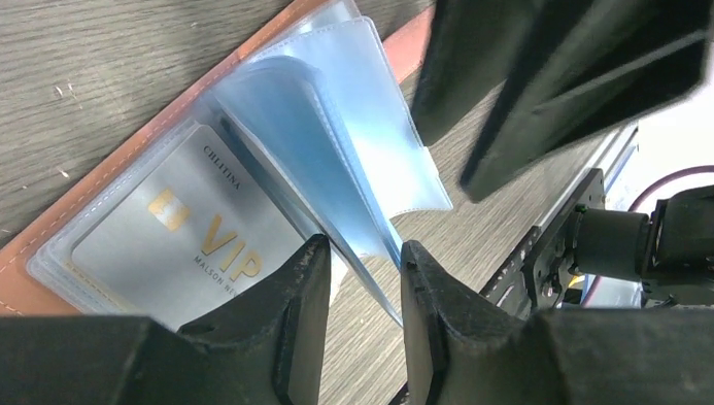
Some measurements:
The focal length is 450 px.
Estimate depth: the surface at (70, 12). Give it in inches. 4.8 in
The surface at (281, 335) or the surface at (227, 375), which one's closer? The surface at (227, 375)
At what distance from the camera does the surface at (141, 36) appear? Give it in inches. 5.3 in
